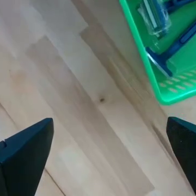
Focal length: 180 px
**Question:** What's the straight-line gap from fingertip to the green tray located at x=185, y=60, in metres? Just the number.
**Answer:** 0.13

